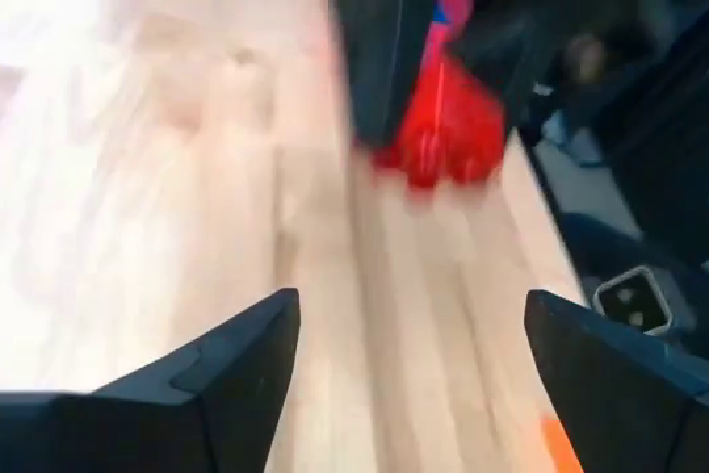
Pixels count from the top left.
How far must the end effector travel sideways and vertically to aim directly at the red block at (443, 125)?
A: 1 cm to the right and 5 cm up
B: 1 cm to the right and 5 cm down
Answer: A
